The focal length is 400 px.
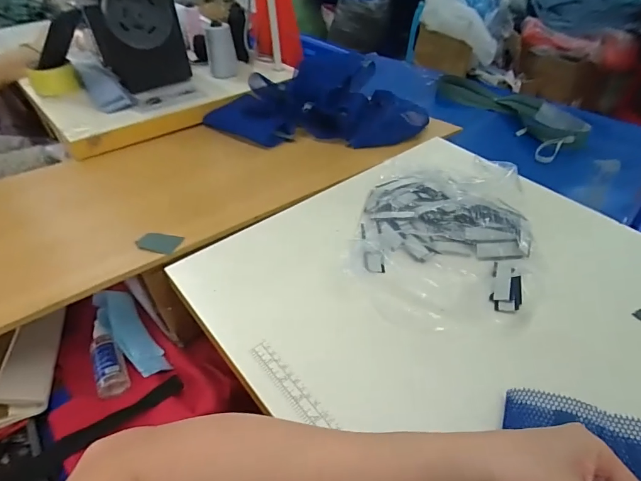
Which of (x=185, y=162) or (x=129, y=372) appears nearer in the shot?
(x=129, y=372)

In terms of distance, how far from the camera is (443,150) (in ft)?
1.996

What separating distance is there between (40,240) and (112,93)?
35.3cm

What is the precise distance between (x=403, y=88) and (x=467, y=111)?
21.2 cm

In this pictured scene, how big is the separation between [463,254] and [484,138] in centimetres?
50.8

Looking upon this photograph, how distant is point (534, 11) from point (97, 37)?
2.059 metres

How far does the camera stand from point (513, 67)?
188.9 cm

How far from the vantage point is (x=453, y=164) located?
0.584m

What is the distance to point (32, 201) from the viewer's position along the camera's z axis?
2.256 ft

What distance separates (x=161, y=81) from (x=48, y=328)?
1.847 feet

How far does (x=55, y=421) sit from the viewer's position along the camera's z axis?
1.714ft

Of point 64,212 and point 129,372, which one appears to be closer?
point 129,372

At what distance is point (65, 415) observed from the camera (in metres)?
0.527

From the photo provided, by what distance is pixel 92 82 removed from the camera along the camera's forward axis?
2.825 feet

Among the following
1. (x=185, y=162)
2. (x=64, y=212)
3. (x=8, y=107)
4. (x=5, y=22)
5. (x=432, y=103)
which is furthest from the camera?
(x=8, y=107)

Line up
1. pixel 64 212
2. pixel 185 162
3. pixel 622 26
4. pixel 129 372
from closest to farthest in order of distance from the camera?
1. pixel 129 372
2. pixel 64 212
3. pixel 185 162
4. pixel 622 26

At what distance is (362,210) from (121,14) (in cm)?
59.3

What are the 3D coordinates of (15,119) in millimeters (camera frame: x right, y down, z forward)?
(-1152, -461, 1619)

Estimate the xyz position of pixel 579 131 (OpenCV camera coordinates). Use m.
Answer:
(0.545, -0.230, 0.788)

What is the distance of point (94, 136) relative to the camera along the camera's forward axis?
2.479 feet

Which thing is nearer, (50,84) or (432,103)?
(50,84)

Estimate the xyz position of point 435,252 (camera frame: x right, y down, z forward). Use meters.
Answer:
(0.148, 0.016, 0.493)

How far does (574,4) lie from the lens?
177.3 cm
